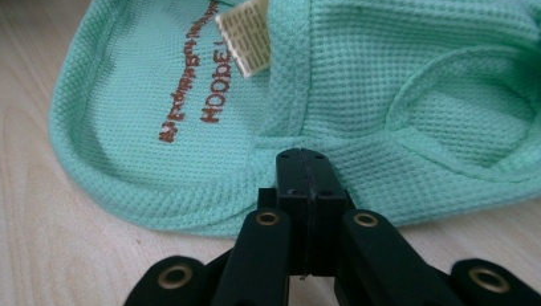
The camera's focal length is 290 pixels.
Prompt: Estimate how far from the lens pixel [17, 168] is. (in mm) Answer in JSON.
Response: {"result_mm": 132}

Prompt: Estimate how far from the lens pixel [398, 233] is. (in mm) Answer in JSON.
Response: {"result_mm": 63}

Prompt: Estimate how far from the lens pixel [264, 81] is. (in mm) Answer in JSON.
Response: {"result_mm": 117}

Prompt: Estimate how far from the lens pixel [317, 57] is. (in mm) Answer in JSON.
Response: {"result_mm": 89}

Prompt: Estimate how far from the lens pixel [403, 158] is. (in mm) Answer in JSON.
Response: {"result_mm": 94}

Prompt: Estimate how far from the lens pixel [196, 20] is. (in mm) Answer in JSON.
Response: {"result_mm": 166}

